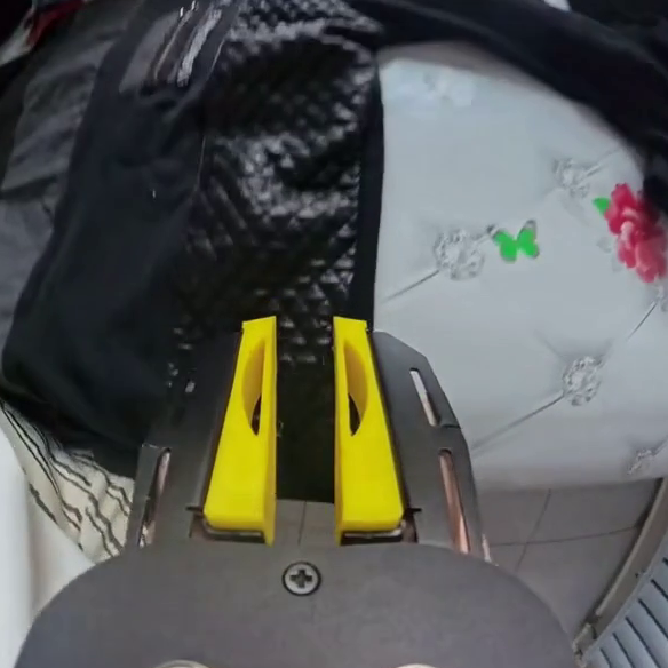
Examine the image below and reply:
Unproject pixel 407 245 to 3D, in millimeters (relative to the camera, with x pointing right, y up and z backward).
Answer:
(42, 49, -174)

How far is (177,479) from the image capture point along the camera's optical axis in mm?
62

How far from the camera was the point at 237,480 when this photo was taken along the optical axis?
6.4cm

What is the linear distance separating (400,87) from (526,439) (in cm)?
23.3

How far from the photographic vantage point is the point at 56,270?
17.8 centimetres

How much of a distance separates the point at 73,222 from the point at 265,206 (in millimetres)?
156

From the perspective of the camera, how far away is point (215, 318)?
6.71 inches

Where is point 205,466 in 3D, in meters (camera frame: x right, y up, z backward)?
(-0.028, -0.030, -0.065)

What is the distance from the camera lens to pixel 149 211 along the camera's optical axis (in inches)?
7.01

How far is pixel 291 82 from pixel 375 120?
58mm

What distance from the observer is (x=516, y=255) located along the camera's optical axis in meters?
0.170

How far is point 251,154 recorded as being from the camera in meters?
0.170

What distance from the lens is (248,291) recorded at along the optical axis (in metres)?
0.169

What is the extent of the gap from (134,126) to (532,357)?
30.7 cm

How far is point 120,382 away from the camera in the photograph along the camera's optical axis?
0.177 metres

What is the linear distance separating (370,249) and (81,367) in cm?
20.1

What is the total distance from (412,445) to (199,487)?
5.0cm

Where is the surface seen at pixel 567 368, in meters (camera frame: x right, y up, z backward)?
(0.140, -0.021, -0.166)
